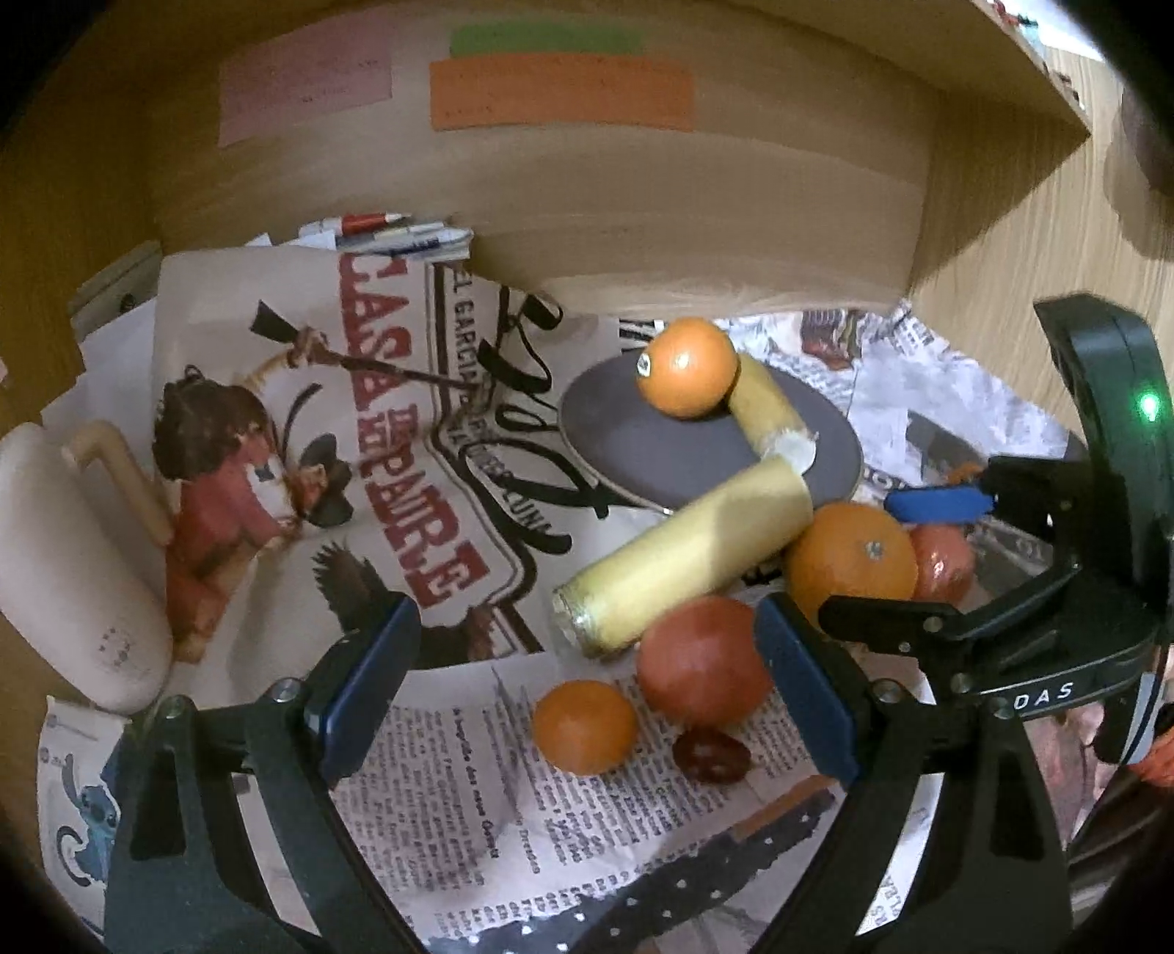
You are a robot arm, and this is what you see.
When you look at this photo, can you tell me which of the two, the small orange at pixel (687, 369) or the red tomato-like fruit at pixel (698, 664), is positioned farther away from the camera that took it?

small orange

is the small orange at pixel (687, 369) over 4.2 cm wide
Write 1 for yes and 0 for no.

1

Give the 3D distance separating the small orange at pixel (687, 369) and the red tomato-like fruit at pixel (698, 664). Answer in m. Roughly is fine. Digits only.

0.18

